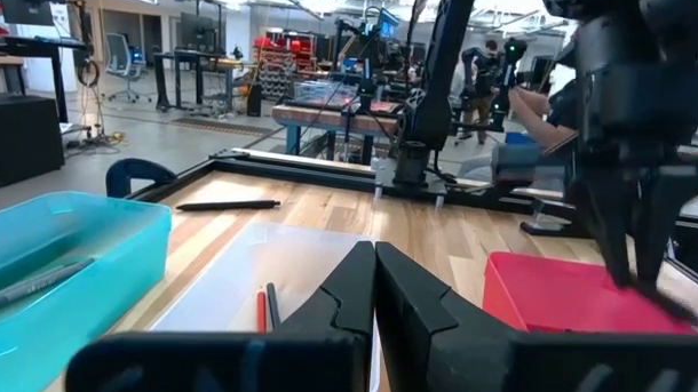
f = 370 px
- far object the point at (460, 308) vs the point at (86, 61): point at (86, 61)
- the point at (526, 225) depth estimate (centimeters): 58.5
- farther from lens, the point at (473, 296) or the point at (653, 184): point at (473, 296)
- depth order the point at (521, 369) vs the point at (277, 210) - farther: point at (277, 210)
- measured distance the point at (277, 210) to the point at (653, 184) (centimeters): 44.1
